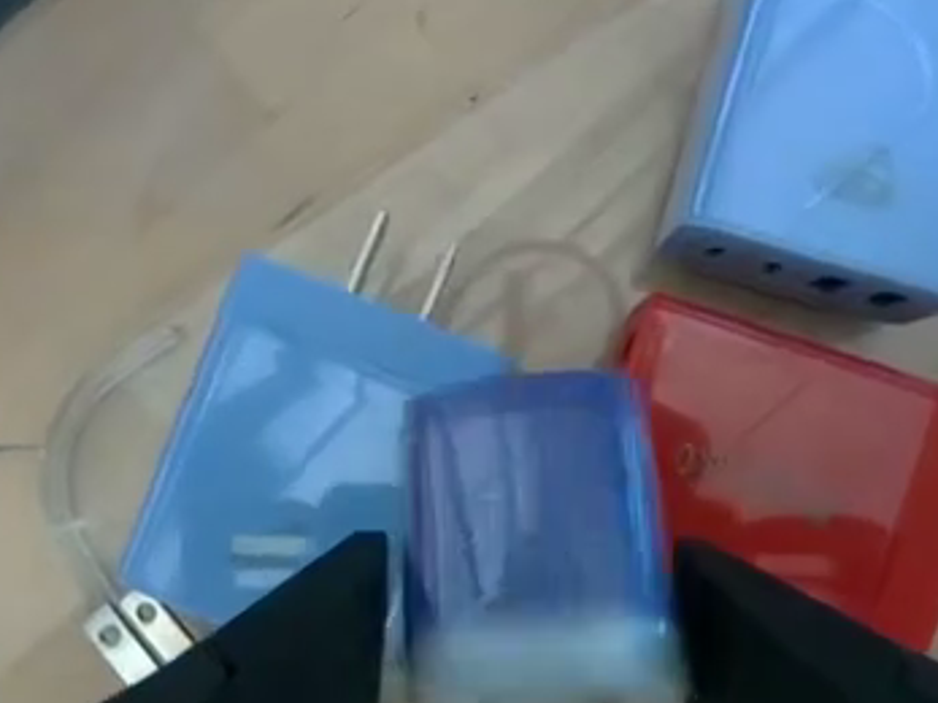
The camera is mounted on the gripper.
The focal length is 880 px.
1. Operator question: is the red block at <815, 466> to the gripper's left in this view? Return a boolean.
False
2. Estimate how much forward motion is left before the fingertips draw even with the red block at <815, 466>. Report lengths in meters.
About 0.023 m
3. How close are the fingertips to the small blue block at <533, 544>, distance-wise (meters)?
About 0.012 m
